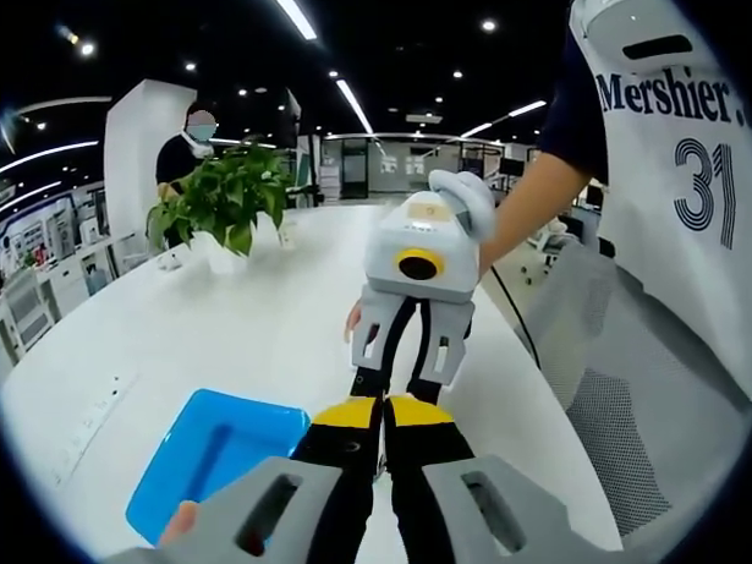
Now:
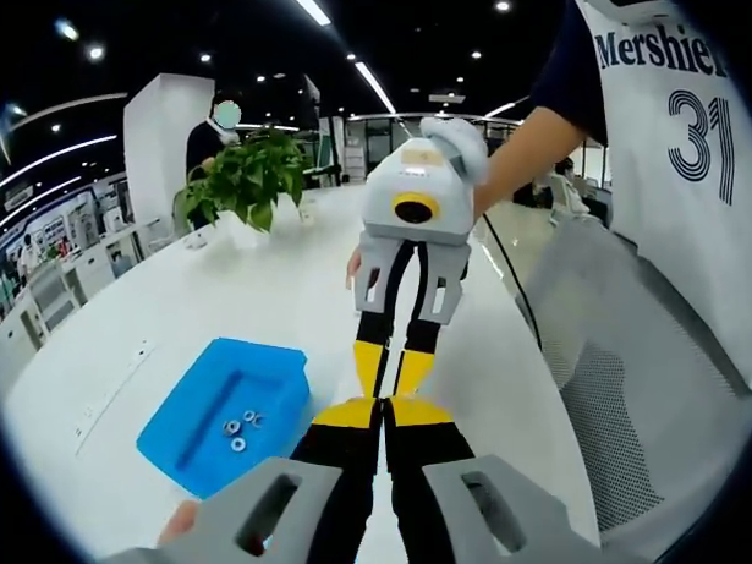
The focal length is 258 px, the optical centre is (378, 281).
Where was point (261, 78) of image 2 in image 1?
[242, 92]
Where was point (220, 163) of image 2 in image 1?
[198, 178]
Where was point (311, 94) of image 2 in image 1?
[292, 110]
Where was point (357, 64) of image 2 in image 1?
[338, 81]
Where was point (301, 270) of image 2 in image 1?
[283, 301]
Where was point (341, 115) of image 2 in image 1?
[319, 134]
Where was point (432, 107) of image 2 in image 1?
[408, 127]
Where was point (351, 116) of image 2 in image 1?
[328, 135]
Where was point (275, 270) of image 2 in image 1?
[255, 300]
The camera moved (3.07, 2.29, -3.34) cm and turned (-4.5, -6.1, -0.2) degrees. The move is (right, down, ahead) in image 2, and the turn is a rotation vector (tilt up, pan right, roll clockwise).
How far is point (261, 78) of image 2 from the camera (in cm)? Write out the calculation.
In image 1: (242, 92)
Lens distortion: too large to triangulate
Depth: about 266.0 cm
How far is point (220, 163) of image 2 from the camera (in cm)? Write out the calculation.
In image 1: (198, 178)
Lens distortion: too large to triangulate
Depth: about 52.2 cm
